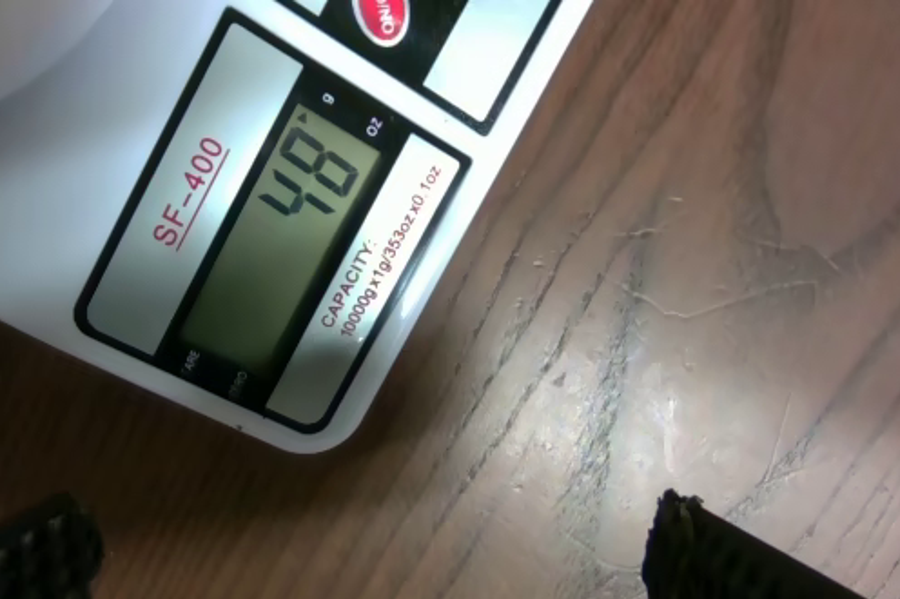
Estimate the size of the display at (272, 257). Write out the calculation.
Physical size ≈ 5.3 cm
Opposite edges: (222, 358), (338, 128)
Apparent size = sqrt((338 - 222)^2 + (358 - 128)^2) = 258 px
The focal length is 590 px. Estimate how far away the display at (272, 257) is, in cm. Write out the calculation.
Depth = focal length * physical size / apparent size = 590 * 5.3 / 258 = 12.1 cm
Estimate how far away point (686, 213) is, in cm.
14.7
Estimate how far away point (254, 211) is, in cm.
12.0
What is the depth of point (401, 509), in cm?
15.1
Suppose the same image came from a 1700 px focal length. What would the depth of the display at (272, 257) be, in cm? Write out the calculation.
Depth = focal length * physical size / apparent size = 1700 * 5.3 / 258 = 34.9 cm
